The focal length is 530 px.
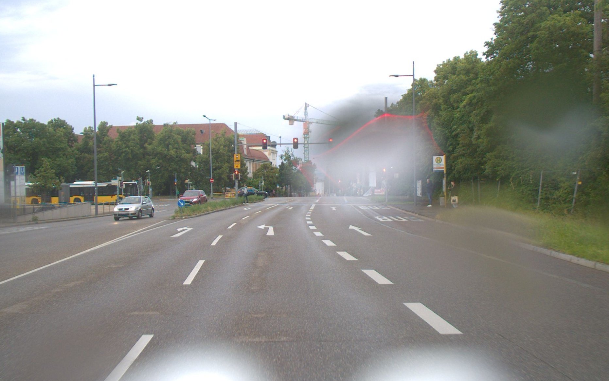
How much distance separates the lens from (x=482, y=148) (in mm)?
32739

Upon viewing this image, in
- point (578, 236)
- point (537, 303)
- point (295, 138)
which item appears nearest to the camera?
point (537, 303)

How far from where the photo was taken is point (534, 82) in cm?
3011

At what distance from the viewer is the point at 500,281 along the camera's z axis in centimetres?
865

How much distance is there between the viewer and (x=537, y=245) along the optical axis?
1312cm

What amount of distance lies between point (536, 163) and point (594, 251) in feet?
58.0

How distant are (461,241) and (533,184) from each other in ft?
45.3

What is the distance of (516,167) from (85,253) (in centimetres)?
2235

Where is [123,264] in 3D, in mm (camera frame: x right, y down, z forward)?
(-3649, 1425, 10696)

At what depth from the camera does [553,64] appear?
2619 cm

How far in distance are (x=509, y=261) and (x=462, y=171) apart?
27751 mm

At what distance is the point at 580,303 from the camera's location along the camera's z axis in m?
7.09

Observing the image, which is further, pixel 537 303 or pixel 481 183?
pixel 481 183

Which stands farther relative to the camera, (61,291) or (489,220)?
(489,220)

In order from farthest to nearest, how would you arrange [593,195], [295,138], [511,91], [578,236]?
[295,138]
[511,91]
[593,195]
[578,236]

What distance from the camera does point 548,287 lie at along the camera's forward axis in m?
8.20

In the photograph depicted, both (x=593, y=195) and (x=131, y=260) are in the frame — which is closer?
(x=131, y=260)

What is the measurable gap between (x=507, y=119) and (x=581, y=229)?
57.9ft

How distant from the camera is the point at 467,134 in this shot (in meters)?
34.4

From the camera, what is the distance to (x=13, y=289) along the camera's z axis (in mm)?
8478

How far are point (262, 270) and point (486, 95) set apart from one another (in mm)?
24235

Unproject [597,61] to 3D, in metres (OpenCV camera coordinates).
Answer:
(11.74, -4.94, 21.08)

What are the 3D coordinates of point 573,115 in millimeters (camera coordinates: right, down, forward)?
(13180, -3475, 25731)
